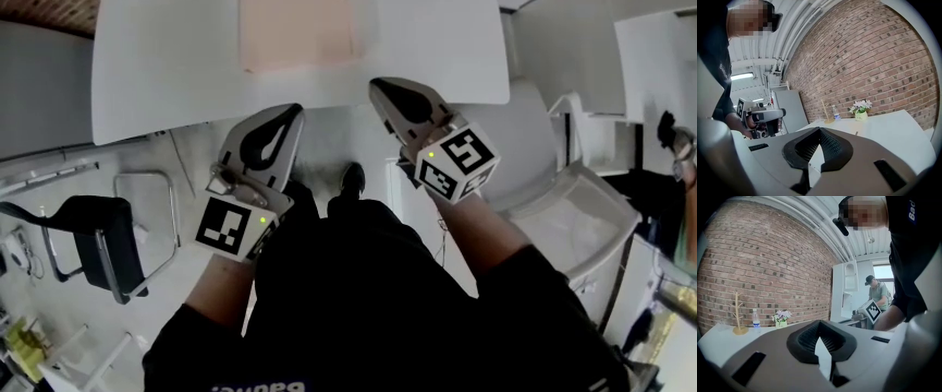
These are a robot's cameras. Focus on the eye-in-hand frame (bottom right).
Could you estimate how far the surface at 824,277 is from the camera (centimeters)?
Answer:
Approx. 117.6 cm
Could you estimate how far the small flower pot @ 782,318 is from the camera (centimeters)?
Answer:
Approx. 48.7 cm
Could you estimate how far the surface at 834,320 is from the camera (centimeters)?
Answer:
Approx. 115.0 cm
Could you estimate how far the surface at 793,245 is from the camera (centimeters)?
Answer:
Approx. 65.9 cm
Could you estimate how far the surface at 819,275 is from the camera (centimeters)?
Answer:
Approx. 106.6 cm
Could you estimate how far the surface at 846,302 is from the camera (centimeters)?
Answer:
Approx. 167.3 cm
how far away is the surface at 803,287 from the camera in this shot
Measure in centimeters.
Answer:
Approx. 81.1 cm
